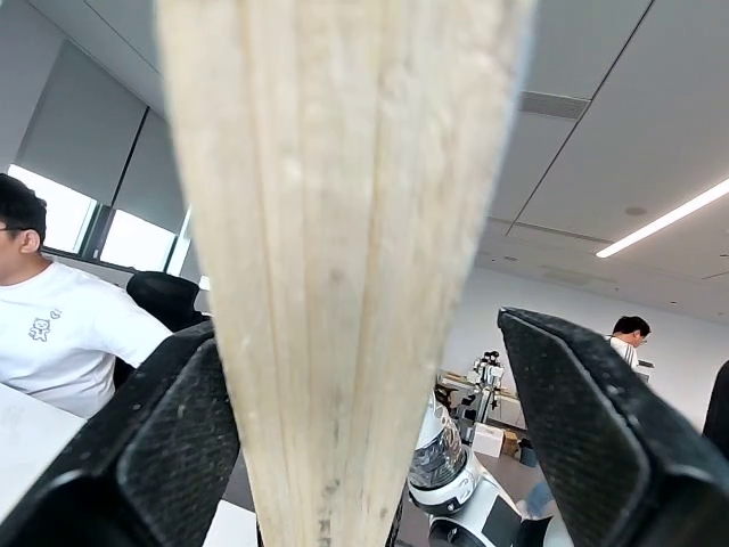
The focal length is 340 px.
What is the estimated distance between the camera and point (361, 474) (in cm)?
7.9

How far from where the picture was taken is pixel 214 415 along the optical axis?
0.216 ft

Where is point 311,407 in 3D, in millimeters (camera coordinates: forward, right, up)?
(68, -13, -22)

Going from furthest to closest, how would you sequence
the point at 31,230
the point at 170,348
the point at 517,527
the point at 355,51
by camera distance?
the point at 31,230 → the point at 517,527 → the point at 170,348 → the point at 355,51

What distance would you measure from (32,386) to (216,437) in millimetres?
1154

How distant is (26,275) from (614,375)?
3.885 feet

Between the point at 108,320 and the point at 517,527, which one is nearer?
the point at 517,527

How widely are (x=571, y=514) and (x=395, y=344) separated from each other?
0.045 m

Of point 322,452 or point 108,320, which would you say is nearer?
point 322,452

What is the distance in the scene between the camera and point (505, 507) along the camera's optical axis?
1.026 feet

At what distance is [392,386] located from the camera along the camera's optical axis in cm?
6.8

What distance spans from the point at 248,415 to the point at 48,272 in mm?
1119

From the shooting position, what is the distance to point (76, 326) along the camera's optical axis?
0.860 m

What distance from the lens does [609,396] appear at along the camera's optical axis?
0.056 metres

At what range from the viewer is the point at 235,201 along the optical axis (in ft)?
0.169

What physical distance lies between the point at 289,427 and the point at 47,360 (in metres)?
1.113

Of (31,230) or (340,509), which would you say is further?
(31,230)

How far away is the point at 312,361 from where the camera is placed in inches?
2.46

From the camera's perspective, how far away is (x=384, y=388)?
67 millimetres

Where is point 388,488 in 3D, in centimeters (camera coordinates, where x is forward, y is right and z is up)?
(8.6, 0.3, -4.8)

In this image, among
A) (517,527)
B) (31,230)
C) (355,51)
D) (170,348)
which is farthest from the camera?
(31,230)

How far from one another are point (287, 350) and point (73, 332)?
1.088 m

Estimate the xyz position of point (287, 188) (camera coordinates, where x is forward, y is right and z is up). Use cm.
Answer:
(5.0, -1.3, 1.6)
